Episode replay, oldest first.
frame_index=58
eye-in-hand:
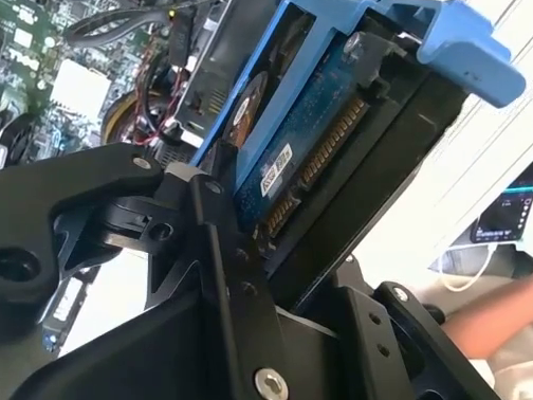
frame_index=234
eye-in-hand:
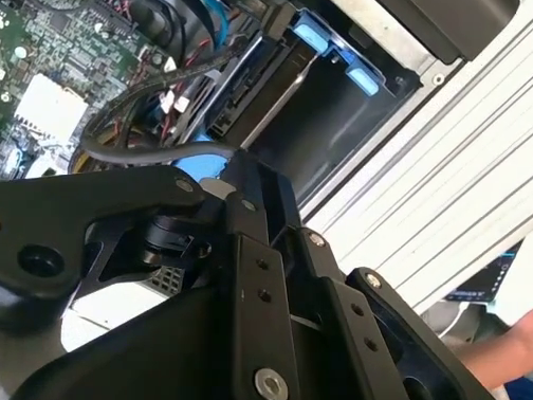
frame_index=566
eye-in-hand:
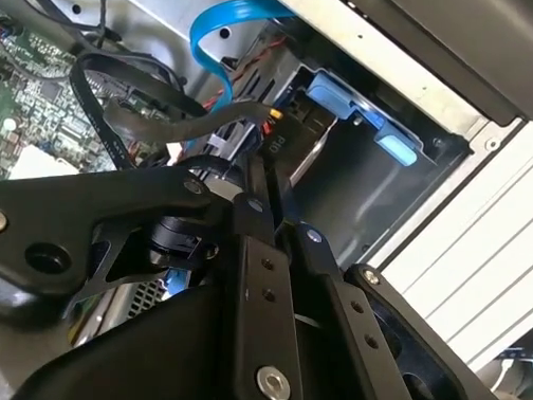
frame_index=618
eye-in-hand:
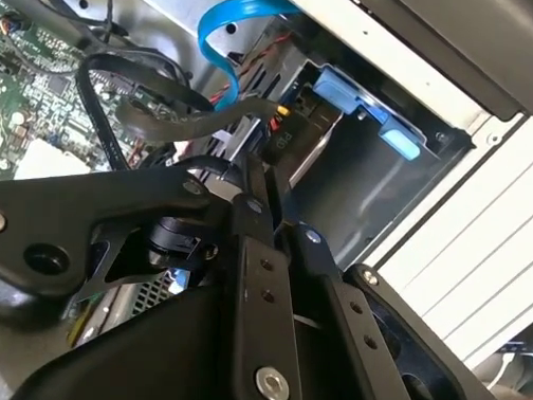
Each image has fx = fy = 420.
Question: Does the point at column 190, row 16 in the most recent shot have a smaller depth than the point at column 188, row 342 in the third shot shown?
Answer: no

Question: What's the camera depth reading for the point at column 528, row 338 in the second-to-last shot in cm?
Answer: 55.1

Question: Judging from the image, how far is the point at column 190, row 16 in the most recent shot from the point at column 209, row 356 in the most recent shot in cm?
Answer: 16.8

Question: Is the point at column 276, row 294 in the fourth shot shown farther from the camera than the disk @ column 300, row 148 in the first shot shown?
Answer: no

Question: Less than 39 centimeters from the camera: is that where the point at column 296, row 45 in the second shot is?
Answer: yes

